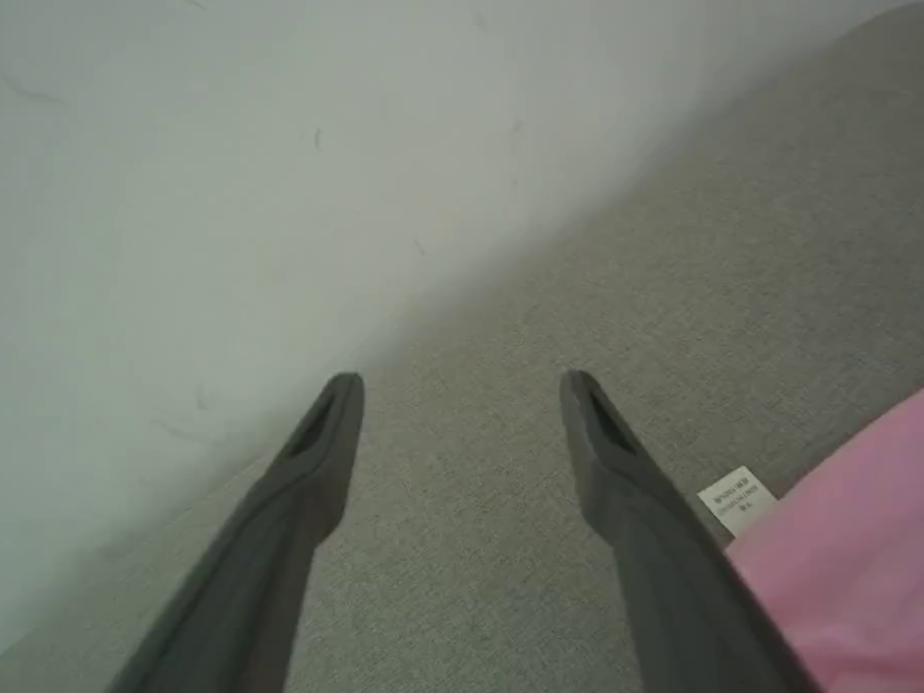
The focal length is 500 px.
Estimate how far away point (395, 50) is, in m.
0.327
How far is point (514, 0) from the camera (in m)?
0.347
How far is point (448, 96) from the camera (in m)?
0.368
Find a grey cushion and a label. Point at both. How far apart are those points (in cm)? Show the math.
Grey cushion: at (888, 211), depth: about 30.4 cm
Label: at (740, 501), depth: about 22.8 cm
Gap across the image: about 20.3 cm
Depth gap = 30.4 - 22.8 = 7.6 cm
Straight-line distance = sqrt(gap across the image^2 + depth gap^2) = sqrt(20.3^2 + 7.6^2) = 21.7 cm
